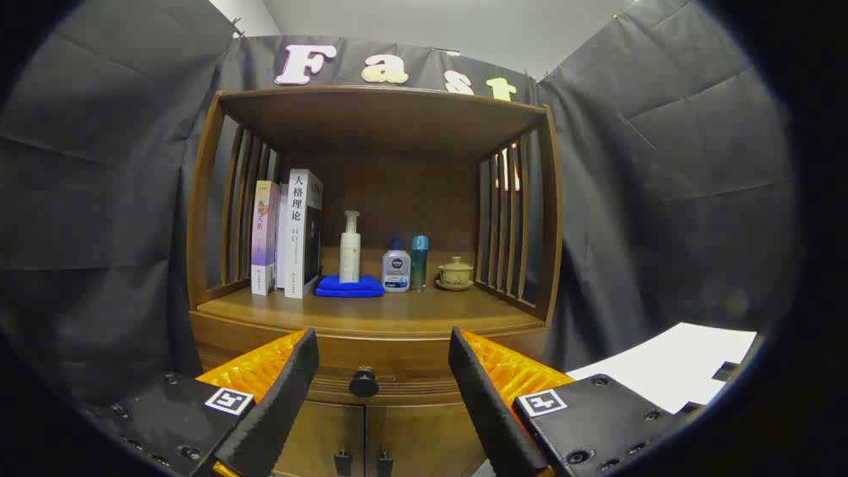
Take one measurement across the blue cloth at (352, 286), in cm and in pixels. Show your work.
Physical size ≈ 12.3 cm
Edges: (318, 286), (381, 286)
Size in pixels = 381 − 318 = 63 px
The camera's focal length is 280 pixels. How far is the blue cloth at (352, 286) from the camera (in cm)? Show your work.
Distance from the camera = focal length × physical size ÷ size in pixels = 280 × 12.3 ÷ 63 = 54.7 cm
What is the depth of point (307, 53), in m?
1.204
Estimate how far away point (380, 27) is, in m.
1.651
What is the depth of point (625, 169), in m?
0.830
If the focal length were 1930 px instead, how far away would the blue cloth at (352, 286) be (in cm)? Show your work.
Distance from the camera = focal length × physical size ÷ size in pixels = 1930 × 12.3 ÷ 63 = 376.8 cm
